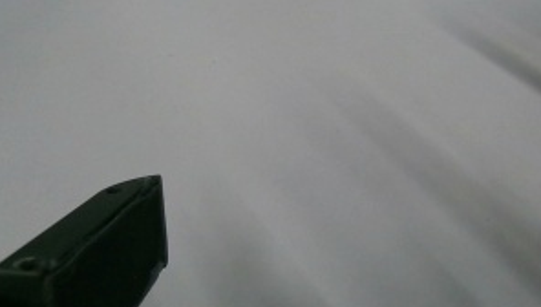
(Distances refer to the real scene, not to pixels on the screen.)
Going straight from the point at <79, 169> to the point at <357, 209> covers 4.3in.
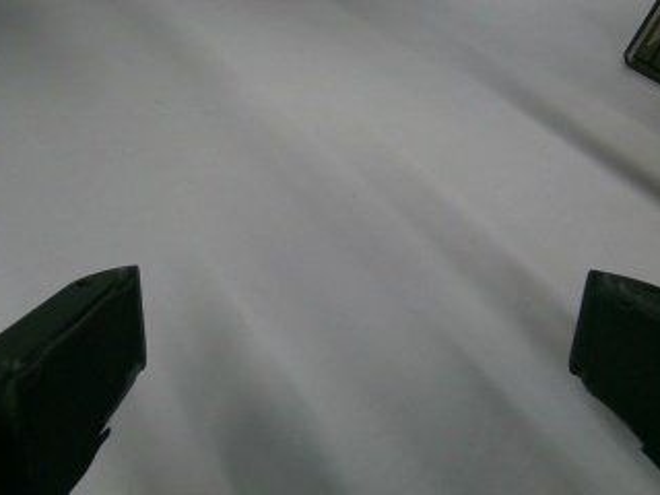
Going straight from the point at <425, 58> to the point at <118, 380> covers 6.7in.
